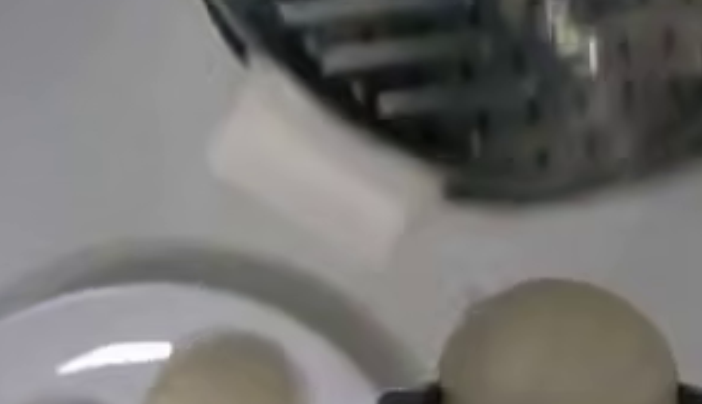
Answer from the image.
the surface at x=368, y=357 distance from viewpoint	501 millimeters.
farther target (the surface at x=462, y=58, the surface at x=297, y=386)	The surface at x=297, y=386.
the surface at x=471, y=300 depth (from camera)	505 millimeters.
